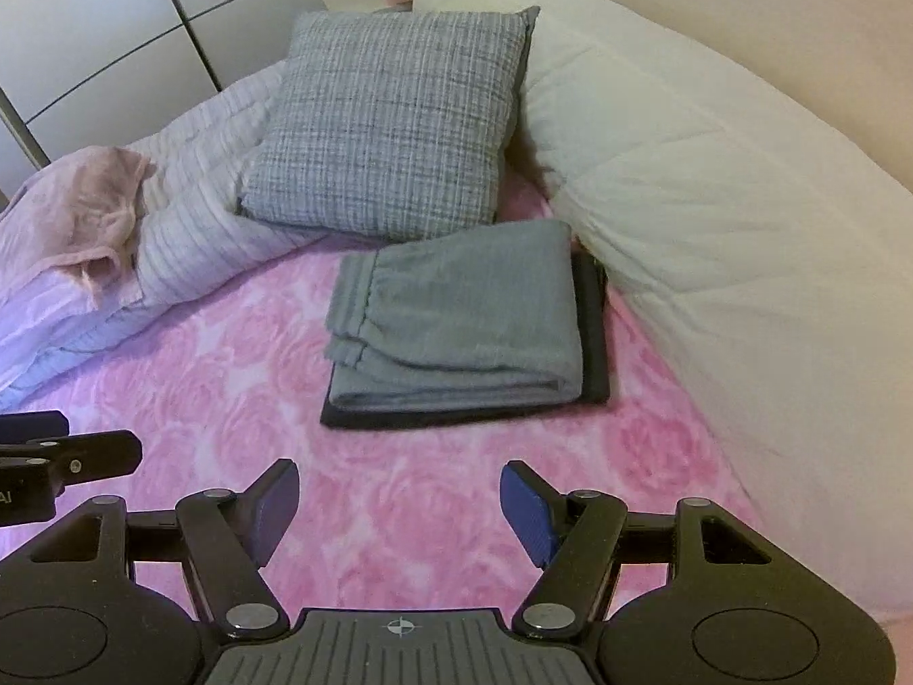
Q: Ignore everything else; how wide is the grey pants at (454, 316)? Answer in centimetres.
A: 29.1 centimetres.
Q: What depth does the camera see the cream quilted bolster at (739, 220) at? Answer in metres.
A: 0.386 metres.
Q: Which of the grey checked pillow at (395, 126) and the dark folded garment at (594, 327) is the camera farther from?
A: The grey checked pillow.
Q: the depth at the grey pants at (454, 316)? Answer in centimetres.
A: 57.1 centimetres.
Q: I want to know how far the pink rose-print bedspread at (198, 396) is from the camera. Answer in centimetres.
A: 71.1 centimetres.
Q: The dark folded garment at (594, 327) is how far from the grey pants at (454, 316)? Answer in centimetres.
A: 16.1 centimetres.
